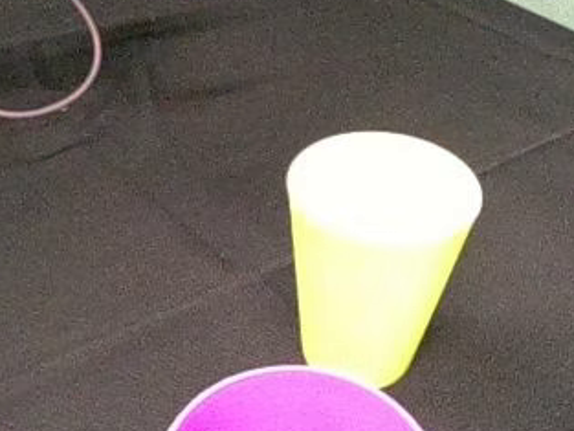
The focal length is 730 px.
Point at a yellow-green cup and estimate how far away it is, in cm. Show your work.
Position in the image: (384, 204)
Edges: (292, 218), (443, 286)
Apparent span = sqrt((443 - 292)^2 + (286 - 218)^2) = 166 px
Physical span ≈ 5.5 cm
Depth = focal length * physical span / apparent span = 730 * 5.5 / 166 = 24.2 cm
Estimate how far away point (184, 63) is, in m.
0.475
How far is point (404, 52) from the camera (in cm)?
49.1
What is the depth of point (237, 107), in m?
0.435
